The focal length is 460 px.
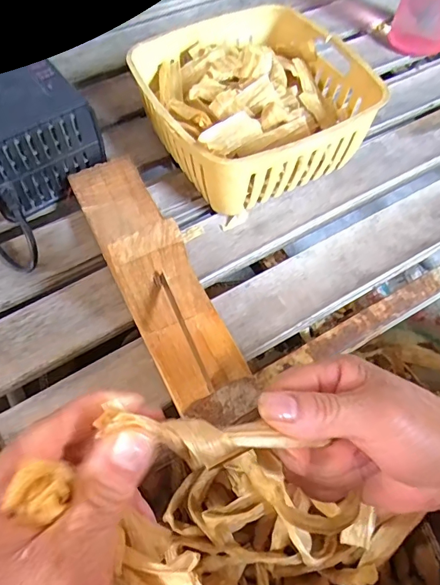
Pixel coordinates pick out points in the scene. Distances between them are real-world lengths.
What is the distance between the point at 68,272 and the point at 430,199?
0.345 metres

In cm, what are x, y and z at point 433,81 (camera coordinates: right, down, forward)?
(24.4, -24.2, 53.4)

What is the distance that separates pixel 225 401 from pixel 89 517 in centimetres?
15.7

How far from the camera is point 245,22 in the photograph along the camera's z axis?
0.463 m

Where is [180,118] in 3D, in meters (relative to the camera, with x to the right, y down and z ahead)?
(-0.034, -0.151, 0.401)

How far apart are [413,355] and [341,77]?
39.1cm

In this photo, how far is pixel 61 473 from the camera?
169 mm

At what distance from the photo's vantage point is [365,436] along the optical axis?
0.207 metres

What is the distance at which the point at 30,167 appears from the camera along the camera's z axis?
381mm

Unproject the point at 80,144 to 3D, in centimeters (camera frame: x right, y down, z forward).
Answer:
(-12.1, -12.8, 39.7)

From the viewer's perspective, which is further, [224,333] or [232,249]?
[232,249]

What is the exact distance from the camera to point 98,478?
0.553 ft

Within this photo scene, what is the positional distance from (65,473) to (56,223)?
292 millimetres

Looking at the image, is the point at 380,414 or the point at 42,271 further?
the point at 42,271

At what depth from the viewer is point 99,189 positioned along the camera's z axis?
40.4 centimetres

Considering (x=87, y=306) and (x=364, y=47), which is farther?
(x=364, y=47)

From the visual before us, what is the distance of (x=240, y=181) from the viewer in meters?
0.371

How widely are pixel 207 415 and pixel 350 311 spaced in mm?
498

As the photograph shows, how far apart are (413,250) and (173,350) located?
232 millimetres

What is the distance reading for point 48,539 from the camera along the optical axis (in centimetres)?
15.9

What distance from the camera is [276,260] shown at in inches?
16.52

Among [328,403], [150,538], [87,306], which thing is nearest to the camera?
[150,538]

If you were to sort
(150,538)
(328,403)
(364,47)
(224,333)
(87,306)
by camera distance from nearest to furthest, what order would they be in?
(150,538)
(328,403)
(224,333)
(87,306)
(364,47)
